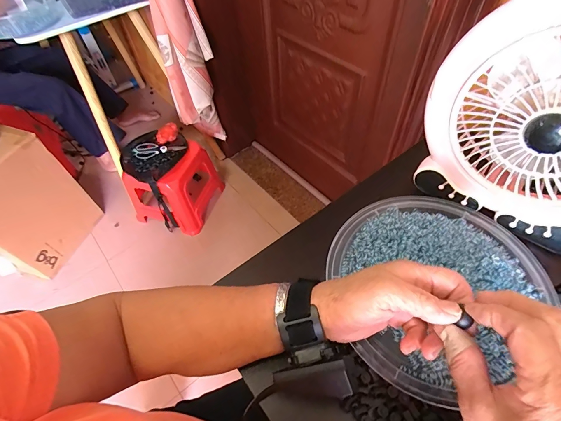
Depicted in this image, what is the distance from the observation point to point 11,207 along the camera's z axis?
3.667 feet

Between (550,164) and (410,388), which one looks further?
(550,164)

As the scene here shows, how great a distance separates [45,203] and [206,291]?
4.049ft

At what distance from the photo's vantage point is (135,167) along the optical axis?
3.949ft

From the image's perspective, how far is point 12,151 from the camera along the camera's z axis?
1.044 m

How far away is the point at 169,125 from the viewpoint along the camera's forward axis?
4.097 ft

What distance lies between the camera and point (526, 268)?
0.347m

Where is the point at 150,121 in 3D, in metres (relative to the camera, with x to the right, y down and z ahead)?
(-0.766, -0.527, 1.850)

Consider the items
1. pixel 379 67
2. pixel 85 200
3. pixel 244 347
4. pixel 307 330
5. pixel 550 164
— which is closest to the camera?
pixel 307 330

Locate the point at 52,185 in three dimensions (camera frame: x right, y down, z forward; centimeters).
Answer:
(-87.4, -9.6, 120.2)

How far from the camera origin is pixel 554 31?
271 mm

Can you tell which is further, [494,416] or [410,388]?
[410,388]

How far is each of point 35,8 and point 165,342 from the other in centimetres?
139.7

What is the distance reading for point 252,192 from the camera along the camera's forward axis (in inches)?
57.53

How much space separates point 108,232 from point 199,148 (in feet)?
1.907

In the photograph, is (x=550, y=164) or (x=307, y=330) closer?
(x=307, y=330)

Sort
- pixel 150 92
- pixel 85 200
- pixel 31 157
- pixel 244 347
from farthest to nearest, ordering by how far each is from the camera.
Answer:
pixel 150 92 → pixel 85 200 → pixel 31 157 → pixel 244 347

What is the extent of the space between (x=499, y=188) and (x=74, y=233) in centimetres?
147.1

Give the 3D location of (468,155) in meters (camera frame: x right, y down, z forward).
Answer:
(0.230, -0.068, 0.383)

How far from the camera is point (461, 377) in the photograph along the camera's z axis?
210 mm

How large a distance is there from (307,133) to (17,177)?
109.3 cm

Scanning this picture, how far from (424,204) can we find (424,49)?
0.265 meters

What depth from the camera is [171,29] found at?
41.56 inches
